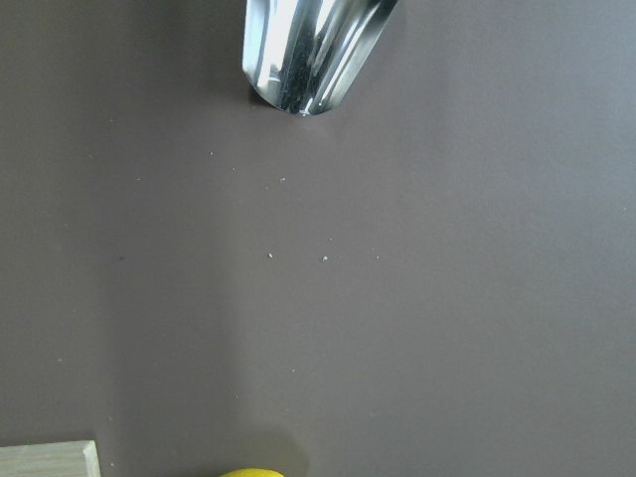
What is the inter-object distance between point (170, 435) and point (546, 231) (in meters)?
0.32

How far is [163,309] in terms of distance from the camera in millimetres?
337

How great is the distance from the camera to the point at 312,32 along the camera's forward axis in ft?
1.01

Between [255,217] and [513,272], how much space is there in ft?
0.64

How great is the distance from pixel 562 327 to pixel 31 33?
0.44 m

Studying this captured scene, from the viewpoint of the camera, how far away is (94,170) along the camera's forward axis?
0.33 m

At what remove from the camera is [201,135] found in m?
0.33

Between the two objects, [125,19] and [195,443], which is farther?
[195,443]

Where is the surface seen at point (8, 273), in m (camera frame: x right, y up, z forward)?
(-0.225, -0.027, 0.331)

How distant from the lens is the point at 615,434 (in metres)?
0.36

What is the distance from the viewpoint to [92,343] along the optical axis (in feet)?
1.11

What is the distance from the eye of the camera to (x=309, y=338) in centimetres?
34.2

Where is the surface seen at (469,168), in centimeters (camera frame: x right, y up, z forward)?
(10.9, 5.0, 33.2)

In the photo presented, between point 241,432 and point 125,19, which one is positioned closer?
point 125,19

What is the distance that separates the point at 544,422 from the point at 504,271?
12.5cm

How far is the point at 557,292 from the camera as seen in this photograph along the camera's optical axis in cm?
34.4

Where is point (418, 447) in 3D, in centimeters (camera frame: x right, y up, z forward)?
(7.7, -16.3, 35.5)

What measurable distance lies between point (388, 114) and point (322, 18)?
7.8 centimetres

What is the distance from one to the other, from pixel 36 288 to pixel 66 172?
8.8cm

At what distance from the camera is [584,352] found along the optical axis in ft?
1.15
